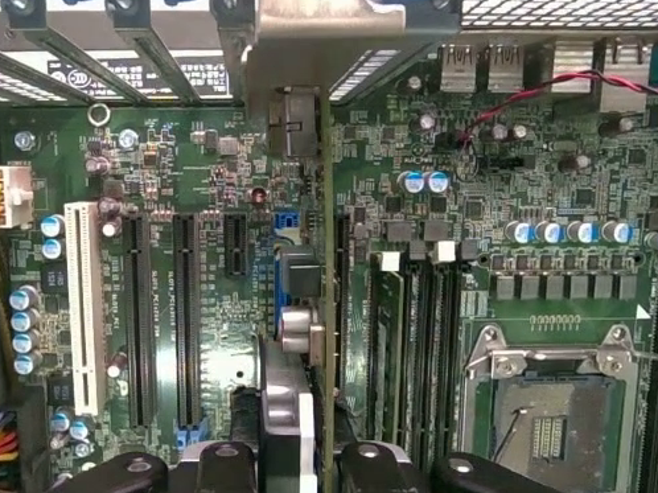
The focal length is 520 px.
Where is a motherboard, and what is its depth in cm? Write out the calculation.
Location: (500, 253)
Edges: (13, 264), (657, 308)
Span in pixels = √((657 − 13)² + (308 − 264)²) = 646 px
Actual span ≈ 27.4 cm
Depth = focal length × actual span ÷ span in pixels = 520 × 27.4 ÷ 646 = 22.1 cm
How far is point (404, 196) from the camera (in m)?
0.213
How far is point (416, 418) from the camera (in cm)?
22.4
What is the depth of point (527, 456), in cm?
22.7
